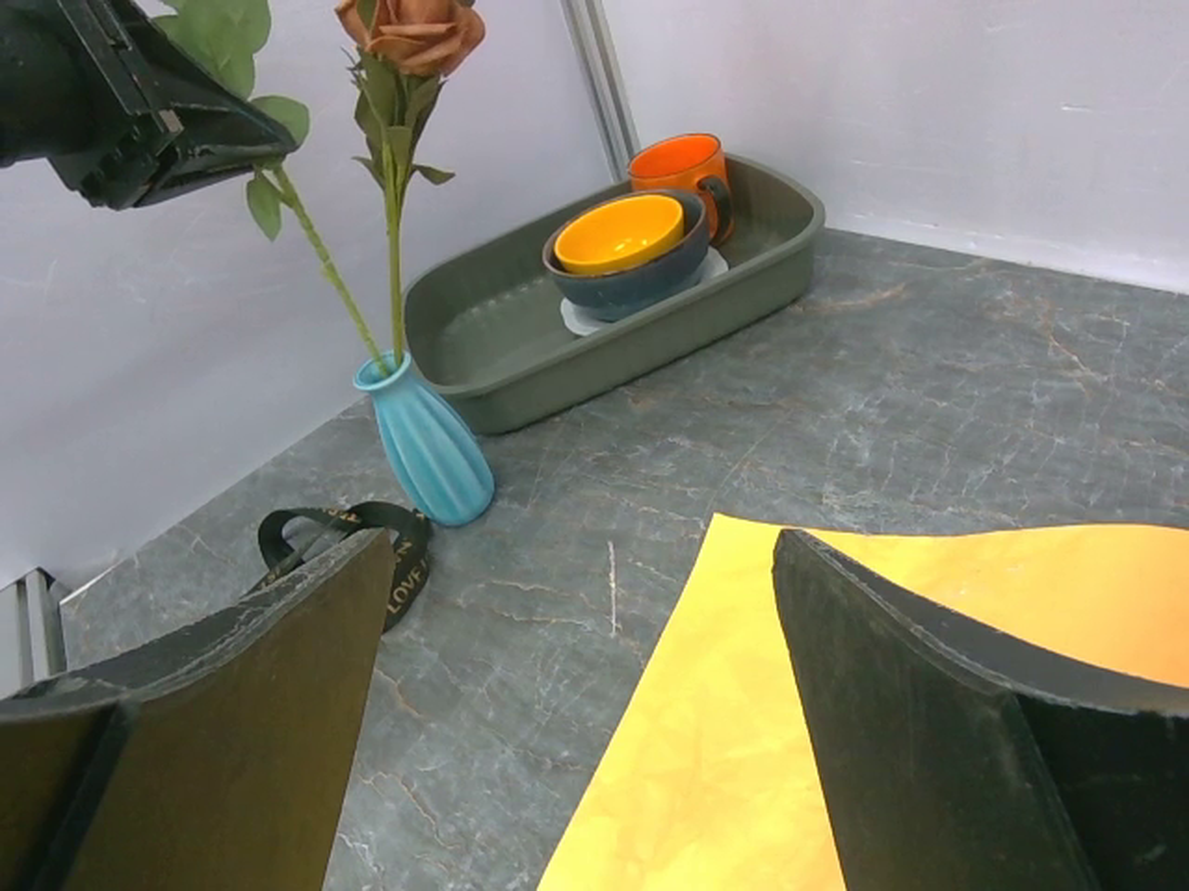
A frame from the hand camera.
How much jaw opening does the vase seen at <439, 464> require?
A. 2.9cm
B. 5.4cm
B
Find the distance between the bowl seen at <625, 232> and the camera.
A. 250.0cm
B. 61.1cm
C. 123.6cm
B
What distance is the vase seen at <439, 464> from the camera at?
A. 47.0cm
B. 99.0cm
A
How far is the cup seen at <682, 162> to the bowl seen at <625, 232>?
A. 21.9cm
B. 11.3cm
B
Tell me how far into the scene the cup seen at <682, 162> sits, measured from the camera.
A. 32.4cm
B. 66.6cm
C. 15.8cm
B
